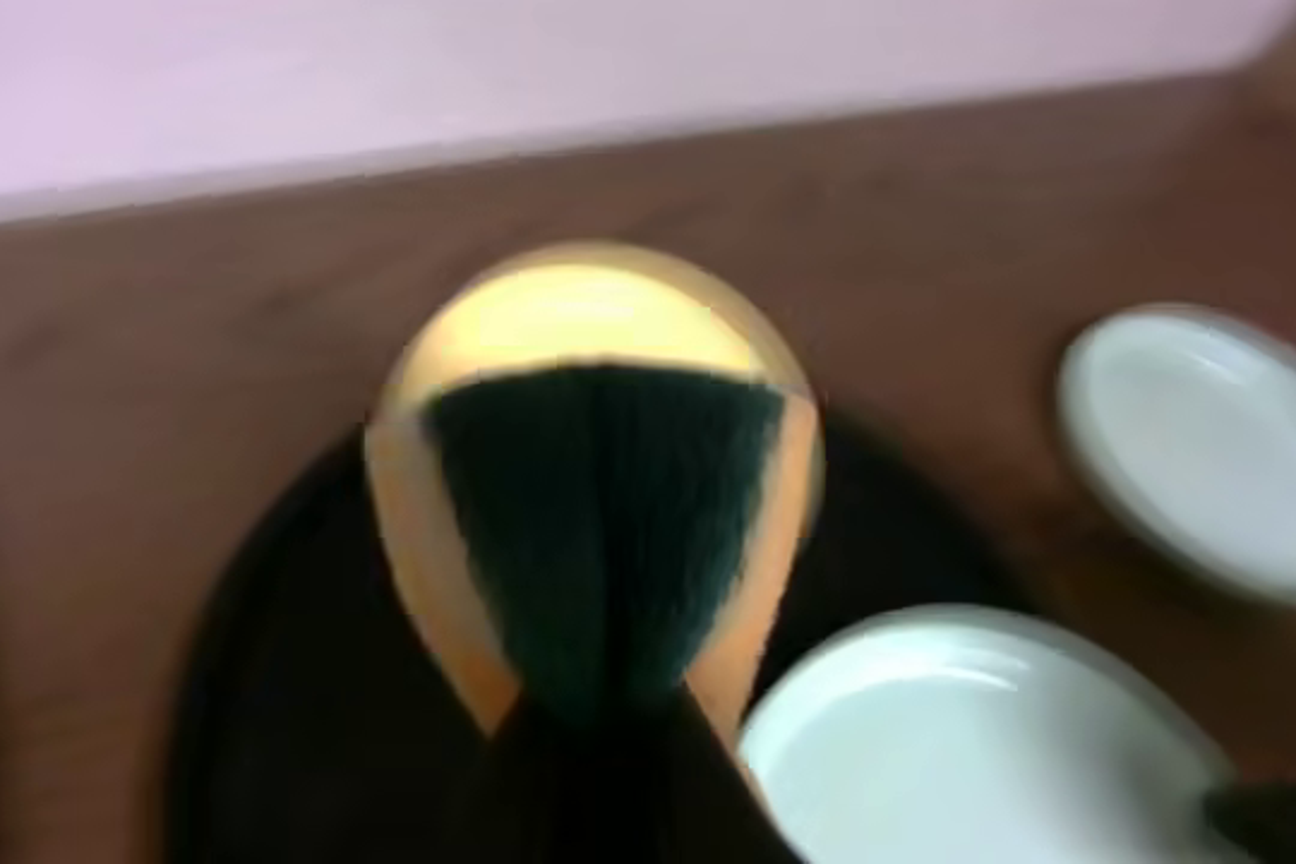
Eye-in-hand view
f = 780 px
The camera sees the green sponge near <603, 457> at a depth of 90 millimetres.
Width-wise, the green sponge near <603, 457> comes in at 35 millimetres.
